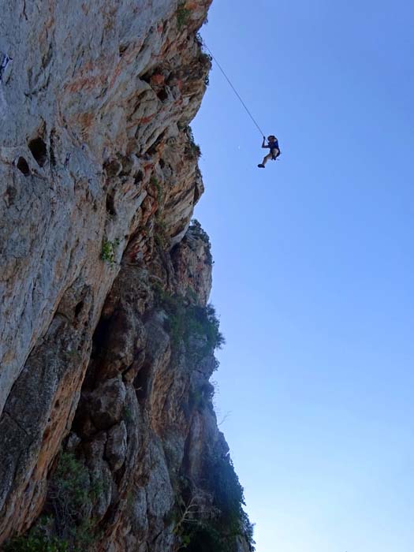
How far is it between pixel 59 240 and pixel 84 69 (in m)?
4.01

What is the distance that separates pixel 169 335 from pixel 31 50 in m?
13.1

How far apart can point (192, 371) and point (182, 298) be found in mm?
3380

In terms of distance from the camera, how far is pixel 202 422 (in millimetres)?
22391

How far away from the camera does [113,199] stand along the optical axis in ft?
48.4

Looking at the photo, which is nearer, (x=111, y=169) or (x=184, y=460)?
(x=111, y=169)

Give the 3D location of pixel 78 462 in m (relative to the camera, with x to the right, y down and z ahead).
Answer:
(-3.41, 4.95, 13.29)

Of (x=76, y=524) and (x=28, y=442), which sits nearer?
(x=28, y=442)

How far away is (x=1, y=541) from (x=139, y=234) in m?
12.0

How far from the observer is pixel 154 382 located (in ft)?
62.0

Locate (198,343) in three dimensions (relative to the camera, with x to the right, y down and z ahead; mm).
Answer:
(-403, 3130, 23234)

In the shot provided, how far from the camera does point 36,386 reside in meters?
10.9

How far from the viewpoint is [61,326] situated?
40.3 ft

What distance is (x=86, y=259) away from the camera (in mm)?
12719

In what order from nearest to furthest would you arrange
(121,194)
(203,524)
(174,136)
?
(121,194) < (203,524) < (174,136)

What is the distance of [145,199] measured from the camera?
19000 mm

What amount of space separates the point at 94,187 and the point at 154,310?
840 centimetres

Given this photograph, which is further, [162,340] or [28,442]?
[162,340]

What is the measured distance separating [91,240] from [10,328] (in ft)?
15.8

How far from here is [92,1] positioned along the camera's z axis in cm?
1112

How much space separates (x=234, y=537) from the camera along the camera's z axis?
1944cm

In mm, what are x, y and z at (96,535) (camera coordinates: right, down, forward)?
(-2959, 6943, 13414)

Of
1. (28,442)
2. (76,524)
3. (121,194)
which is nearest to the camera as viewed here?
(28,442)
